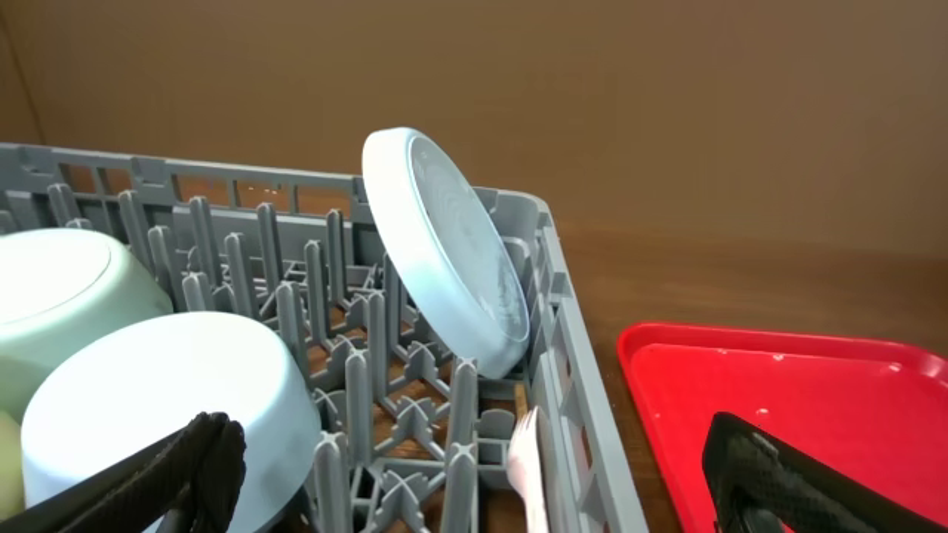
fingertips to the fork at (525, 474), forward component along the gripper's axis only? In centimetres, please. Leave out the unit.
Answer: 10.5
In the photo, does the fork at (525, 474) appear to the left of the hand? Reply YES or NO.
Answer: NO
